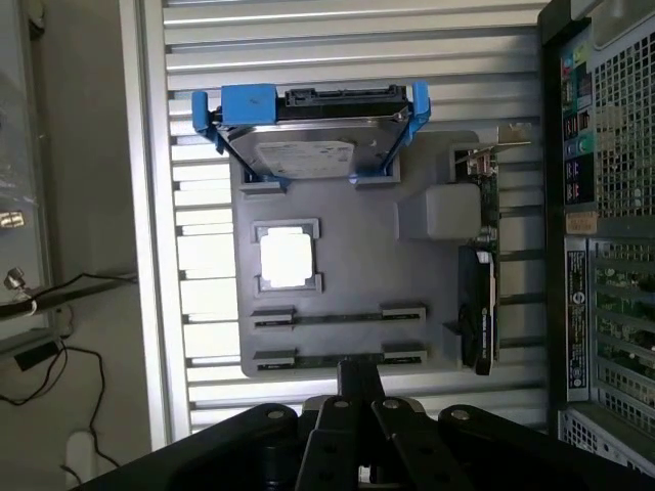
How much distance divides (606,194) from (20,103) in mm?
1332

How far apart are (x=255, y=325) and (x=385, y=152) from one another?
6.75 inches

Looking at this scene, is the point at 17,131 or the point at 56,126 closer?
the point at 17,131

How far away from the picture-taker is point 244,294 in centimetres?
35.2

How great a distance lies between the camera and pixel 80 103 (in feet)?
3.877

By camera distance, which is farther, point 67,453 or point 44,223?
point 67,453

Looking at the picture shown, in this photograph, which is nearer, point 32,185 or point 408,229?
point 408,229

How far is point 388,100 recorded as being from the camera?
0.652 ft

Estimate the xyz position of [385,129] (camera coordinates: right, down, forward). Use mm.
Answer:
(31, -64, 213)

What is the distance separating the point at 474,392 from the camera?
0.364 meters

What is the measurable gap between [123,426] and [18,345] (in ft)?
1.281

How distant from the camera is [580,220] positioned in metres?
0.315

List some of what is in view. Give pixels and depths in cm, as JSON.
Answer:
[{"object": "grey holder", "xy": [352, 266], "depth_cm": 35.0}]

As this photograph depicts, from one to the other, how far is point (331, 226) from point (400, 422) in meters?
0.260

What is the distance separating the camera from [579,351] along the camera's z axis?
0.342 meters

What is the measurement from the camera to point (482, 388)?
36.3cm

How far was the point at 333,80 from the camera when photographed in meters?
0.357

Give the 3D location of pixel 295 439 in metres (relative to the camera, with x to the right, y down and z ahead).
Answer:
(-0.008, 0.046, 0.098)
